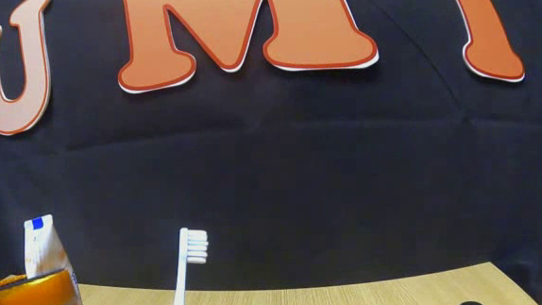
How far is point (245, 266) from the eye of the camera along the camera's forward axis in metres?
0.451

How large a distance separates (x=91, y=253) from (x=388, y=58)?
624 mm

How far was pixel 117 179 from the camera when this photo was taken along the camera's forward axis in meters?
0.434

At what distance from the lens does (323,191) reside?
1.371 ft

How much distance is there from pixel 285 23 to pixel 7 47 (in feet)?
1.713

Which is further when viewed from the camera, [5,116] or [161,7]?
[5,116]

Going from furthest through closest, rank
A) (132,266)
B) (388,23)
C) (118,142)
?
(132,266) > (118,142) > (388,23)

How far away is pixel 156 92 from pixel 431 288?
0.551 meters

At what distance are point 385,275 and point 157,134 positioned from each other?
0.445 meters

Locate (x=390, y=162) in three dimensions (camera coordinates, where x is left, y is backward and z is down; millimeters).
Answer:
(-169, -401, 9)

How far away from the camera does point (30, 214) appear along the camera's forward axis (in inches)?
18.48

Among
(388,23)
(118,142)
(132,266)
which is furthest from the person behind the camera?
(132,266)

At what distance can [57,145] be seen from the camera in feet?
1.408

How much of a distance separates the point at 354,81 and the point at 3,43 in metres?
0.638

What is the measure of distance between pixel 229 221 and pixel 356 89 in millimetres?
280

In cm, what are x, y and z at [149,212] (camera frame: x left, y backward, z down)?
(19.0, -44.1, 10.7)

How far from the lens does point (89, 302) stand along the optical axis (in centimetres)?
41.0

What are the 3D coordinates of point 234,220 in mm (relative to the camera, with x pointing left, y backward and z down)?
(52, -435, 113)

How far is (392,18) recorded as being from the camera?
0.351m

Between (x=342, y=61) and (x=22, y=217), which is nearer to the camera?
(x=342, y=61)

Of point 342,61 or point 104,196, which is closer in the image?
point 342,61

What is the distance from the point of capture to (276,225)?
0.434m

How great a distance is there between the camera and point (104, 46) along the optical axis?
387 mm
